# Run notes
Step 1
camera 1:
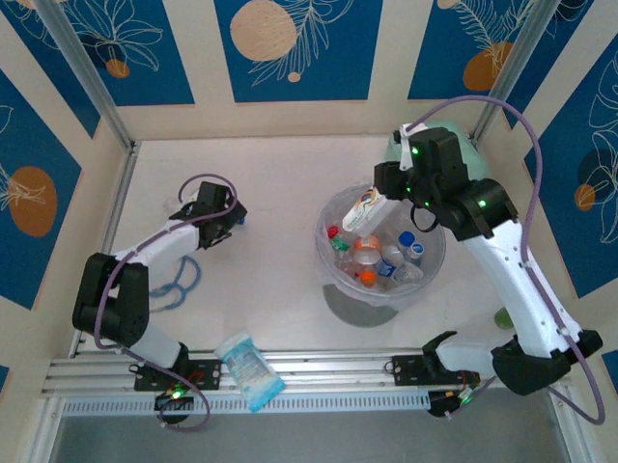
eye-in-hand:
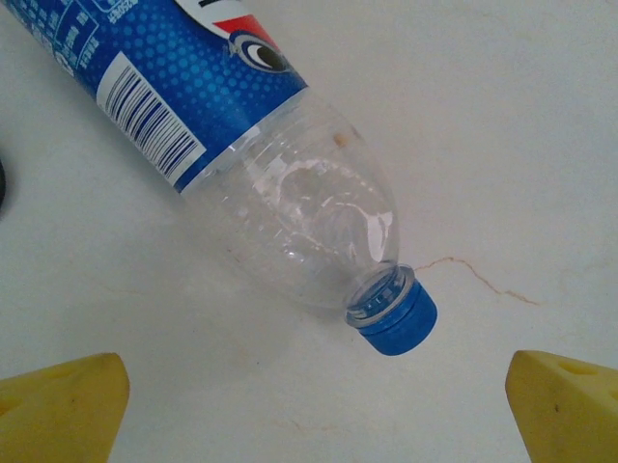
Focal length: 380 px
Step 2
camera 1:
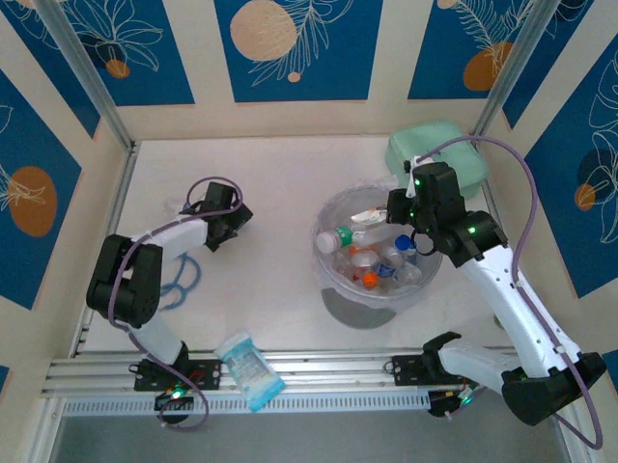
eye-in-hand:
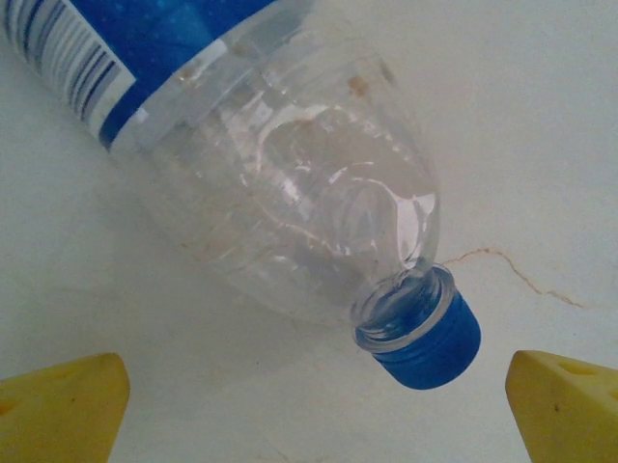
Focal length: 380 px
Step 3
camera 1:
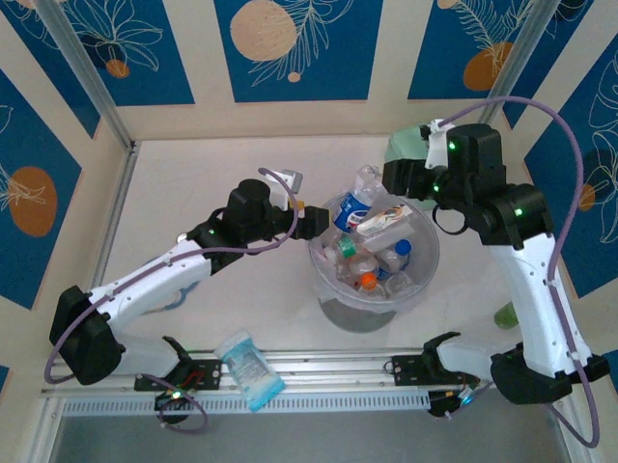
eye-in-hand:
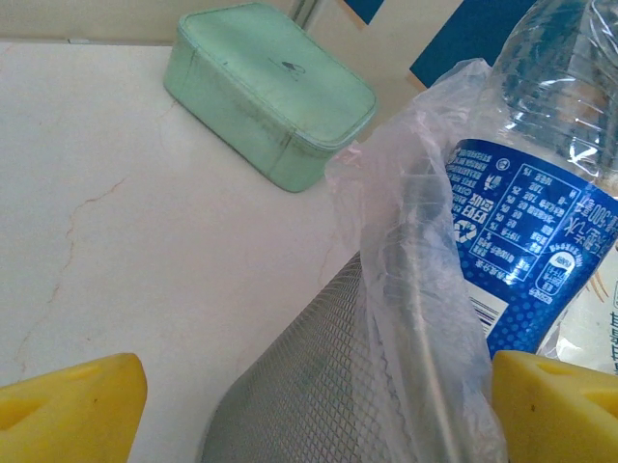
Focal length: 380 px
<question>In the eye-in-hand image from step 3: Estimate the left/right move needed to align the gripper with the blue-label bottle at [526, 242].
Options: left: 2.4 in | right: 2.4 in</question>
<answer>right: 2.4 in</answer>
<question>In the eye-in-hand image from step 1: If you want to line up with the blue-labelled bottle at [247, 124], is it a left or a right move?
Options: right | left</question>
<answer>left</answer>
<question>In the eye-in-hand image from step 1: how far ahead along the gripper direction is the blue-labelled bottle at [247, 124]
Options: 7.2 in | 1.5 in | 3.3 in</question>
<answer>1.5 in</answer>
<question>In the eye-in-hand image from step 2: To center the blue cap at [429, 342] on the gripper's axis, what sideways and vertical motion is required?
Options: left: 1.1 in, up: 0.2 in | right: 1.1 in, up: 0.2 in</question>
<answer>right: 1.1 in, up: 0.2 in</answer>
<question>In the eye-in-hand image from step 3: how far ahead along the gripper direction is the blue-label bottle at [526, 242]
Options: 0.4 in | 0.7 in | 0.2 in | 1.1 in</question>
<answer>1.1 in</answer>
